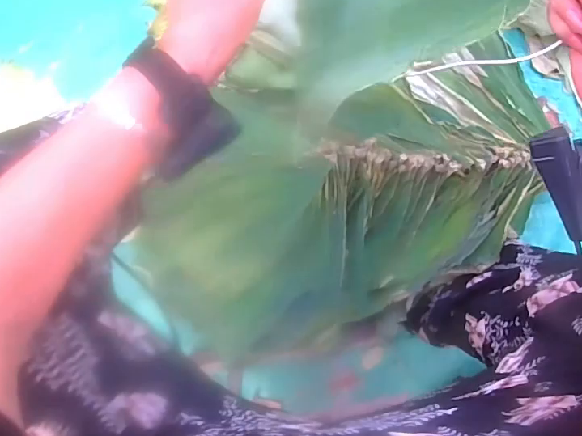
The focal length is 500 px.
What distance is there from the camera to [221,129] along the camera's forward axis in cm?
34.9

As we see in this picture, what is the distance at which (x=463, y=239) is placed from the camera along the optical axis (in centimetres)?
65.5

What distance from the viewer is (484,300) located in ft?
1.790

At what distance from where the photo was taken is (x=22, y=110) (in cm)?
77.6

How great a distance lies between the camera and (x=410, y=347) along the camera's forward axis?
78.4 centimetres

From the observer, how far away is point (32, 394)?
0.318m

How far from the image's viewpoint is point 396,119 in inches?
24.20

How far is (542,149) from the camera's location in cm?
28.3
